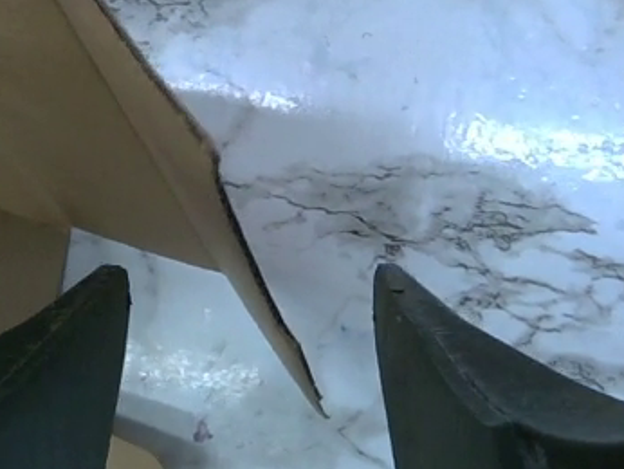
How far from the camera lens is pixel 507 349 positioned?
10.0 centimetres

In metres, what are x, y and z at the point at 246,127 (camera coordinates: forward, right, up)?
(0.252, -0.024, 0.039)

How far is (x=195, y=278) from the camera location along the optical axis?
0.845ft

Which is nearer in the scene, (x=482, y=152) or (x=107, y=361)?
(x=107, y=361)

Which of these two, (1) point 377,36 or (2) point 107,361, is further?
(1) point 377,36

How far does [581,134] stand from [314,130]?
90 mm

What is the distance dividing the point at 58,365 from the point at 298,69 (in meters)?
0.169

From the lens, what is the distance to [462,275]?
0.808ft

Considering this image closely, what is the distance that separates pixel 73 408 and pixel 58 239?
0.537 feet

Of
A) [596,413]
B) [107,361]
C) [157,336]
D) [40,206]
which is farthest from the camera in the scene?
[157,336]

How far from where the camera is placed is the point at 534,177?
242 mm

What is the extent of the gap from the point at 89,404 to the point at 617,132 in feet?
0.635

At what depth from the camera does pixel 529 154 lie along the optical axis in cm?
24.2

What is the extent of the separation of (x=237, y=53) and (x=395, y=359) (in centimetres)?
16.0

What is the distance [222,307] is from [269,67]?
88 mm

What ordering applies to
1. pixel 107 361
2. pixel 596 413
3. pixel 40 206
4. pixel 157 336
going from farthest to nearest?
pixel 157 336, pixel 40 206, pixel 107 361, pixel 596 413

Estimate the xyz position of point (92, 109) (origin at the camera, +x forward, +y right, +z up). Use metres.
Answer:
(0.153, -0.048, 0.028)

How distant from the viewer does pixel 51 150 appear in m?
0.186

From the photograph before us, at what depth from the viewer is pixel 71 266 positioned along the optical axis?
0.263 metres

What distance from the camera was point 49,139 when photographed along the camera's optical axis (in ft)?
0.587

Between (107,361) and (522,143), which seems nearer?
(107,361)

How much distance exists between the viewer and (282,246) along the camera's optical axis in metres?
0.253

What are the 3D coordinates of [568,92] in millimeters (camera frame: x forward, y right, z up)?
(239, 86, 48)
